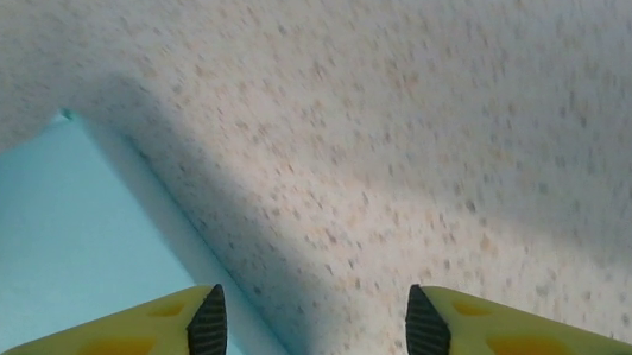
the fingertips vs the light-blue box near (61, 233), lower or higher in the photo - Lower.
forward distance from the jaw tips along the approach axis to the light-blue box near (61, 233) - 2.9 inches.
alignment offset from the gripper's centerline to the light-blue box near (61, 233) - Left by 3.8 inches / down by 1.6 inches.
